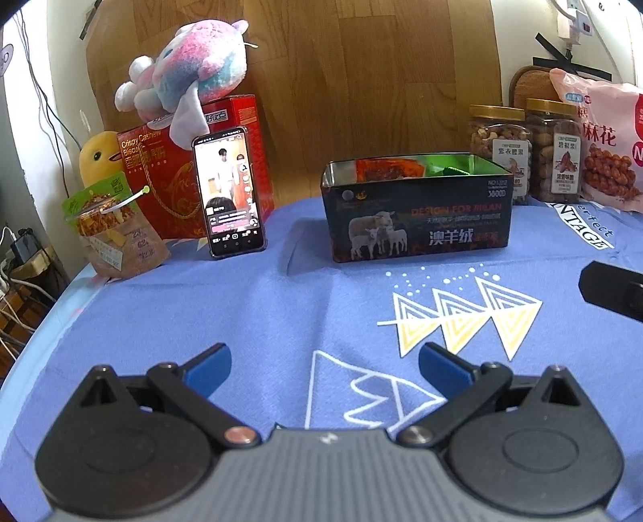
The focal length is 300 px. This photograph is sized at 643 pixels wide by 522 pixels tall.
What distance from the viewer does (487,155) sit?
36.5 centimetres

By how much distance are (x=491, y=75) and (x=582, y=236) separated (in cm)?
30.4

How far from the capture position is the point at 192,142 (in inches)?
12.92

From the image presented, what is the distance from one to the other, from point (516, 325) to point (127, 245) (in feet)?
1.492

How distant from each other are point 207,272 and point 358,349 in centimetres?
21.9

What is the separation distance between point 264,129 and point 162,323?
357mm

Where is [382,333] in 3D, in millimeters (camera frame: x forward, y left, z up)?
(227, -42, -44)

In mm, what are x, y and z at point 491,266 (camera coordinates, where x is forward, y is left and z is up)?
(266, -161, 10)

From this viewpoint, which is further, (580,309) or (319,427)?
(580,309)

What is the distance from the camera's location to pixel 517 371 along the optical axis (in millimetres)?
173

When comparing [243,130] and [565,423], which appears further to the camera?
[243,130]

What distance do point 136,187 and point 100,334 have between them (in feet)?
0.794

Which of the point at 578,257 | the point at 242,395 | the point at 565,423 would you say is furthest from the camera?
the point at 578,257

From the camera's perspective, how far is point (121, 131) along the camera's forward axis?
43.6cm

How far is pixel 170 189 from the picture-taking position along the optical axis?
15.34 inches

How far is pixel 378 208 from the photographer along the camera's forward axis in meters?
0.283

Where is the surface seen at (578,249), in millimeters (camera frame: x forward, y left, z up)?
(266, -300, 31)

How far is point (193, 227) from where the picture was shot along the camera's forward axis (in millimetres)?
419

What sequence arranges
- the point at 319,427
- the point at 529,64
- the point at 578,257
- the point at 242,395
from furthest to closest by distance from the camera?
the point at 529,64 → the point at 578,257 → the point at 242,395 → the point at 319,427

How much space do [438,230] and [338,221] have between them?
103 millimetres

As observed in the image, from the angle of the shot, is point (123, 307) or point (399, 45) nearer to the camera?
point (123, 307)

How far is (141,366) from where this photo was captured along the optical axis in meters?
0.224

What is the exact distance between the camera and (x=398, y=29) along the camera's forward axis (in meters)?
0.336
